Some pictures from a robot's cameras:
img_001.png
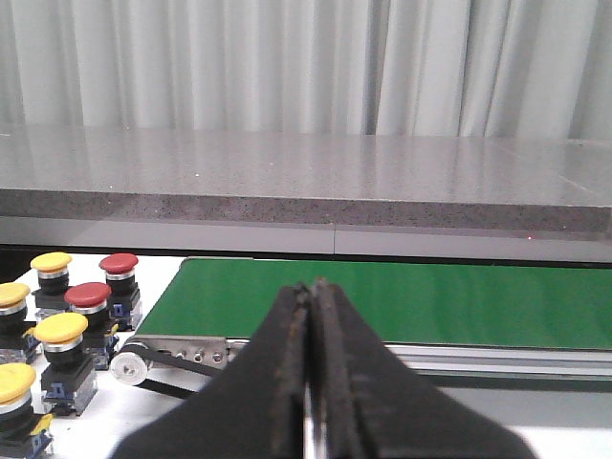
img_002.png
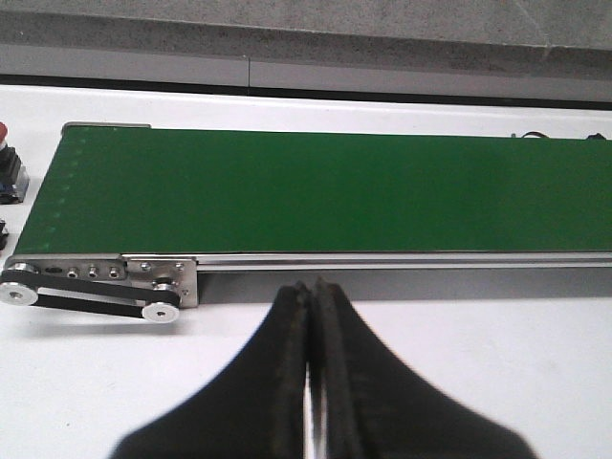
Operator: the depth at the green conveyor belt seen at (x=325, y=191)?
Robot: About 409 millimeters.
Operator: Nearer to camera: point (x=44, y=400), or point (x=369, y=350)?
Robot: Point (x=369, y=350).
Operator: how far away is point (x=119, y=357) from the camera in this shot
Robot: About 363 millimeters.
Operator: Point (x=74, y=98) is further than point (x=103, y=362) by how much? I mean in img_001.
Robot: About 838 millimeters.
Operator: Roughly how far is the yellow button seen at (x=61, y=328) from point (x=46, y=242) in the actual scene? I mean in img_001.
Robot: About 395 millimeters.
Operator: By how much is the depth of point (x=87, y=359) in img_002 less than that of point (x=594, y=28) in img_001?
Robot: 824 millimeters.
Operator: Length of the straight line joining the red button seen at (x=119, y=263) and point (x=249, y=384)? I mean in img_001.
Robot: About 456 millimeters.
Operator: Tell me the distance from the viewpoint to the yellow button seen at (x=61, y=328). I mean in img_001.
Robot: About 369 millimeters.
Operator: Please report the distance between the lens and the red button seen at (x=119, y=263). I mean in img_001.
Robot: About 487 millimeters.
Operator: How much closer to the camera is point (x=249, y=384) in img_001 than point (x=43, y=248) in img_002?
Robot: 267 millimeters.
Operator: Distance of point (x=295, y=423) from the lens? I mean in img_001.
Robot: About 67 millimeters.
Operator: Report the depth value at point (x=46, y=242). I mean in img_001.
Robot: About 707 millimeters.
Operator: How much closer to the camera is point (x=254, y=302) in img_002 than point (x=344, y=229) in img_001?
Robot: 264 millimeters.
